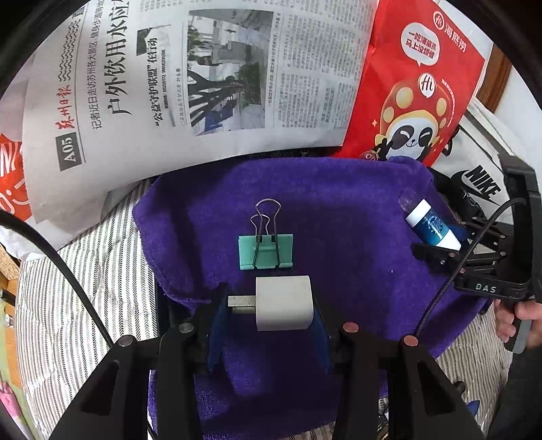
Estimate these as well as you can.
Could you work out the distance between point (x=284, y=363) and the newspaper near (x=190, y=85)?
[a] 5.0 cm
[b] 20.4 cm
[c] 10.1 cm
b
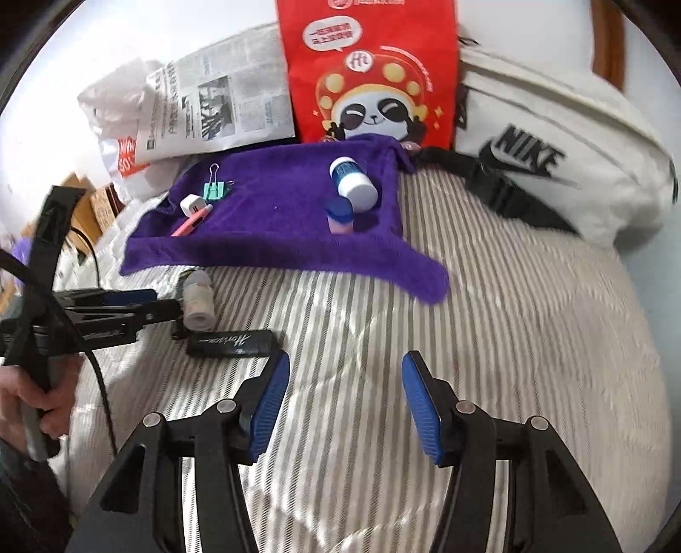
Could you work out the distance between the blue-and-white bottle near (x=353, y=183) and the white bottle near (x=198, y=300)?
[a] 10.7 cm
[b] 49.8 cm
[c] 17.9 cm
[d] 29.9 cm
c
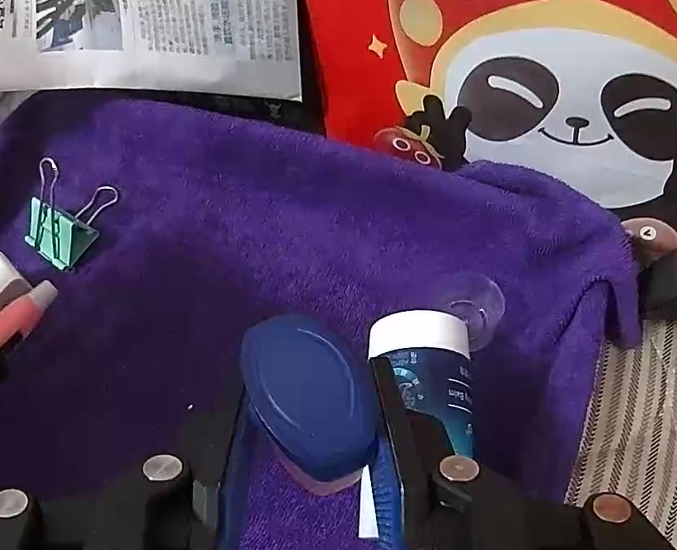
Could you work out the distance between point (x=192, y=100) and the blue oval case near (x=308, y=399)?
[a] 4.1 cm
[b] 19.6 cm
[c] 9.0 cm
b
